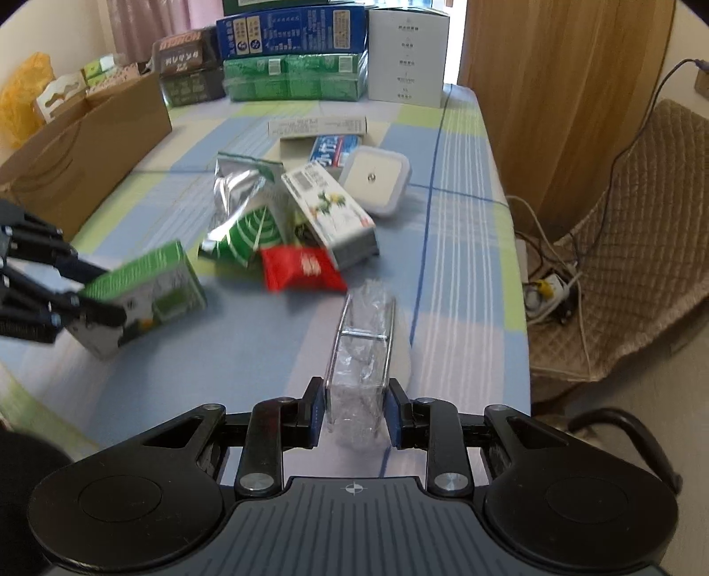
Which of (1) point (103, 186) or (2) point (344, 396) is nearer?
(2) point (344, 396)

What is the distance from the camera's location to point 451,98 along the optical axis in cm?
55.2

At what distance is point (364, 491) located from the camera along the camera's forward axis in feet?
0.180

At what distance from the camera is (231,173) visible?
1.016 ft

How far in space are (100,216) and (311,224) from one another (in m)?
0.345

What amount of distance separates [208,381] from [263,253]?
10.6 centimetres

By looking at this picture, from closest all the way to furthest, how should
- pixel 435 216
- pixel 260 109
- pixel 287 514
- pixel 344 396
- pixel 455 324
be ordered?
pixel 287 514
pixel 344 396
pixel 455 324
pixel 435 216
pixel 260 109

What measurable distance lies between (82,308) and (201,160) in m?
0.327

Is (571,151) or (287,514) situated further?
(571,151)

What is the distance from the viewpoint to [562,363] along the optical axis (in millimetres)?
579

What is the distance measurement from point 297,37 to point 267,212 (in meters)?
0.418

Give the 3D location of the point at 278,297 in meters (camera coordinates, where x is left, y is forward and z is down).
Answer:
(0.059, 0.263, -0.006)

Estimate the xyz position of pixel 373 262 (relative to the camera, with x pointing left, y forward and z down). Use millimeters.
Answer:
(-19, 289, -37)

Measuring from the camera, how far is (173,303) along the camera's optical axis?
236mm

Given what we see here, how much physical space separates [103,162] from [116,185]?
2.07 inches

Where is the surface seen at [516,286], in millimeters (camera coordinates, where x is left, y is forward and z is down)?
(-148, 272, -16)

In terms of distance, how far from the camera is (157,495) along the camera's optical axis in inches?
1.81

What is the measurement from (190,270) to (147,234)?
0.158 m

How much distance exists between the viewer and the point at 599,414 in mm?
251

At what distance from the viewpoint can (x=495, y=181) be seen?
1.224ft

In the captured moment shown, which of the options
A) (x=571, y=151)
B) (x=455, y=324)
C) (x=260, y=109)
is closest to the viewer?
(x=455, y=324)

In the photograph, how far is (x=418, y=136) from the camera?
439 mm
